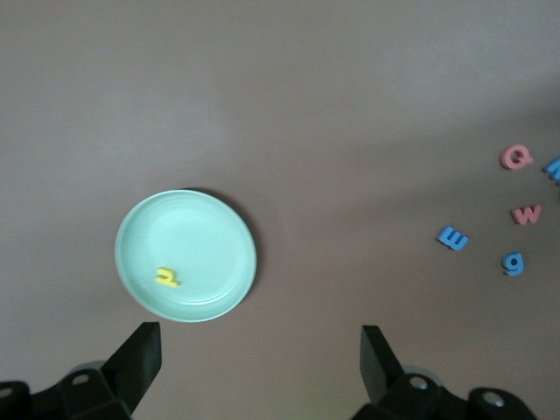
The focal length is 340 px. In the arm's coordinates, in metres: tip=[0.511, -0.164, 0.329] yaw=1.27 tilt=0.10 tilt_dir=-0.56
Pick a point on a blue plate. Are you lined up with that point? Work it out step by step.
Blue plate: at (185, 254)
Going straight down, the gripper lands at: (281, 213)
Offset right in the picture ~ -0.143 m
Offset up in the picture ~ -0.058 m
Picture right, in the arm's axes = (cos(yaw), sin(yaw)) = (cos(1.27), sin(1.27)) = (0.296, 0.955)
Picture up, in the arm's axes = (-sin(yaw), cos(yaw)) = (-0.955, 0.296)
Move = offset right * picture right + offset up * picture up = -0.143 * (0.296, 0.955) + (-0.058) * (-0.955, 0.296) = (0.013, -0.154) m
New position = tip + move = (0.511, -0.164) + (0.013, -0.154) = (0.524, -0.318) m
Distance to move = sqrt(0.013**2 + (-0.154)**2) = 0.155 m
Lined up (within 0.02 m)? 0.155 >= 0.02, so no
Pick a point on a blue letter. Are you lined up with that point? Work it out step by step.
Blue letter: at (451, 238)
Going straight down, the gripper lands at: (281, 213)
Offset right in the picture ~ 0.245 m
Offset up in the picture ~ -0.039 m
Picture right, in the arm's axes = (cos(yaw), sin(yaw)) = (cos(1.27), sin(1.27)) = (0.296, 0.955)
Picture up, in the arm's axes = (-sin(yaw), cos(yaw)) = (-0.955, 0.296)
Move = offset right * picture right + offset up * picture up = 0.245 * (0.296, 0.955) + (-0.039) * (-0.955, 0.296) = (0.110, 0.222) m
New position = tip + move = (0.511, -0.164) + (0.110, 0.222) = (0.621, 0.058) m
Distance to move = sqrt(0.110**2 + 0.222**2) = 0.248 m
Lined up (within 0.02 m)? 0.248 >= 0.02, so no
